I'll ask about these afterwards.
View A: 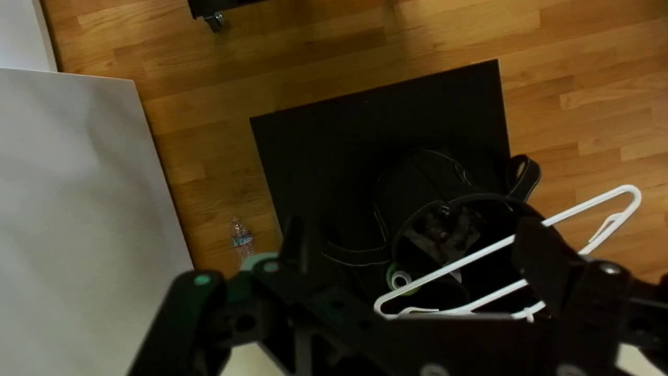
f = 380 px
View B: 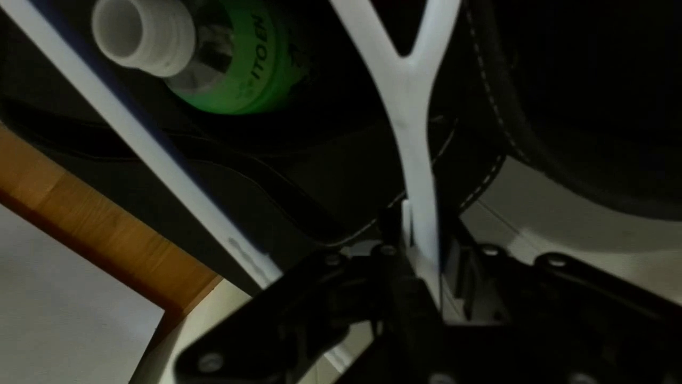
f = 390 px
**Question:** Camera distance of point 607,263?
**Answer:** around 0.27 m

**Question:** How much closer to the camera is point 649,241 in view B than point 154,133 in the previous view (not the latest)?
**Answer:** 1.01 m

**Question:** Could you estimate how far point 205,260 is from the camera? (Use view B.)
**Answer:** around 0.48 m

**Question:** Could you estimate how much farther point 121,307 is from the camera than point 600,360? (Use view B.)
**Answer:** around 0.79 m

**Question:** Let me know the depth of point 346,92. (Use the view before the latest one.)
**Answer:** around 1.24 m

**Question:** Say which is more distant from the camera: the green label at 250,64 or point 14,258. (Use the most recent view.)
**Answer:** point 14,258

